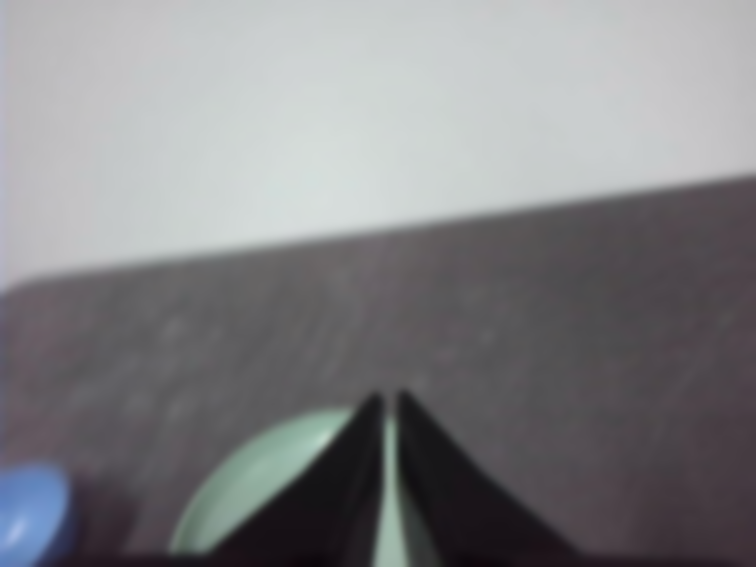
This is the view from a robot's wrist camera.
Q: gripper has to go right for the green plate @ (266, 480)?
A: No
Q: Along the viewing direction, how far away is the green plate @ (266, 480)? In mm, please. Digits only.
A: 441
